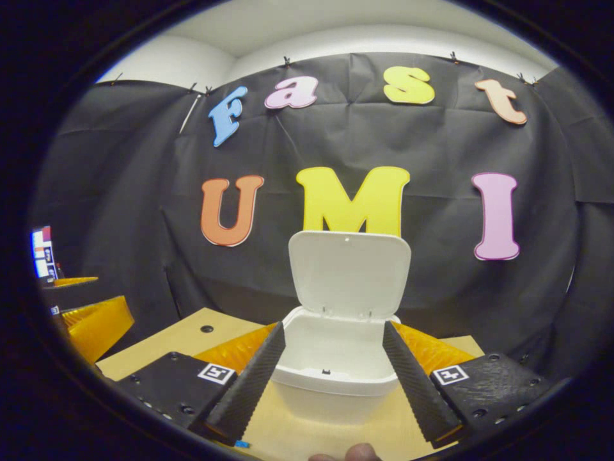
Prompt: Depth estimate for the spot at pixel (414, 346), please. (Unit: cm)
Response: Somewhere near 9.1 centimetres.

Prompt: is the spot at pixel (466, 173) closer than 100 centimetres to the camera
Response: yes

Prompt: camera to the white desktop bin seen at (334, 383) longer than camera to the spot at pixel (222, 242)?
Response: no

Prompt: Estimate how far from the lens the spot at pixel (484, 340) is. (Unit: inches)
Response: It's 16.2 inches away.

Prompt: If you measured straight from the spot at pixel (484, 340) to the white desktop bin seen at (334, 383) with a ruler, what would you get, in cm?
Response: Around 68.1 centimetres, point to point.

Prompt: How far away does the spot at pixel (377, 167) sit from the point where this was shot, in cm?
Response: It's about 55.6 centimetres away.

